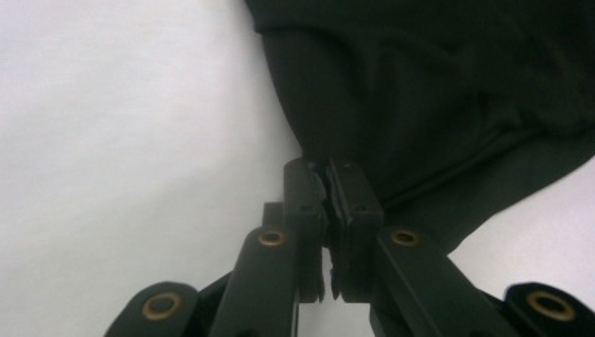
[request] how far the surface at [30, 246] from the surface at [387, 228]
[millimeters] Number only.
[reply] 99
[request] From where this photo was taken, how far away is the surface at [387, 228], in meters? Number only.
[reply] 0.076
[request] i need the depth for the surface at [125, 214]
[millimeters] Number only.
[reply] 105
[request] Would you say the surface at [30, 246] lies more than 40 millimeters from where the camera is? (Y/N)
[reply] Y
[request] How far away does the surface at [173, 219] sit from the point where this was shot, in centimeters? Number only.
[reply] 10.9
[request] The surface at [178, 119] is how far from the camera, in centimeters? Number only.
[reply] 11.9
